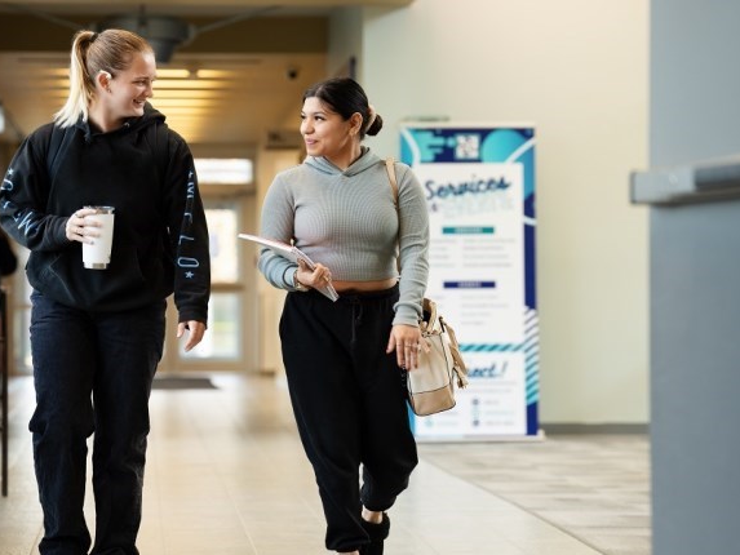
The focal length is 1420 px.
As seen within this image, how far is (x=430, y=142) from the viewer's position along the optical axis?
8.47m

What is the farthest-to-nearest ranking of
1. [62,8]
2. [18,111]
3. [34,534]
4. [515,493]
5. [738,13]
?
[18,111] > [62,8] > [515,493] > [34,534] > [738,13]

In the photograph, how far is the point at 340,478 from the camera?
3785mm

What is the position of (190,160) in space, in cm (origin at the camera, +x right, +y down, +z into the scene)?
(-49, -32, 384)

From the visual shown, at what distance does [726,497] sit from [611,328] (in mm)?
6713

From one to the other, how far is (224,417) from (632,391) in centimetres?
329

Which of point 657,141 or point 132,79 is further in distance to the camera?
point 132,79

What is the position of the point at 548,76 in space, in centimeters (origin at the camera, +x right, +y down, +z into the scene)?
(112, -126, 896)

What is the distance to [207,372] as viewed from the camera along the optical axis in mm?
19393

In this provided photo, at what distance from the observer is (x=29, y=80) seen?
1364 centimetres

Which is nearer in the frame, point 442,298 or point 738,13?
point 738,13

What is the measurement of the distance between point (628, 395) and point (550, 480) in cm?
261

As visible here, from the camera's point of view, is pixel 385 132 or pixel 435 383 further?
pixel 385 132

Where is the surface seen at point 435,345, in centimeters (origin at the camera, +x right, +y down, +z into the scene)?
(18, 18, 381)

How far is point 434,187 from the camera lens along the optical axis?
8448 mm

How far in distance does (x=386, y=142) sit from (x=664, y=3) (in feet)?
19.9

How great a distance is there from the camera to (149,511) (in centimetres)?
569

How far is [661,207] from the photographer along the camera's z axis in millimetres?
2697

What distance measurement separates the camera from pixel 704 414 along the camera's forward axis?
253cm

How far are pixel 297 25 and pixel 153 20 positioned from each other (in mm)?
1865

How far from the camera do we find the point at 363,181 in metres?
3.89

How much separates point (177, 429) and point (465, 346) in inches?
90.5

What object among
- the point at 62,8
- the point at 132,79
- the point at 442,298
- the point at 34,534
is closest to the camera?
the point at 132,79
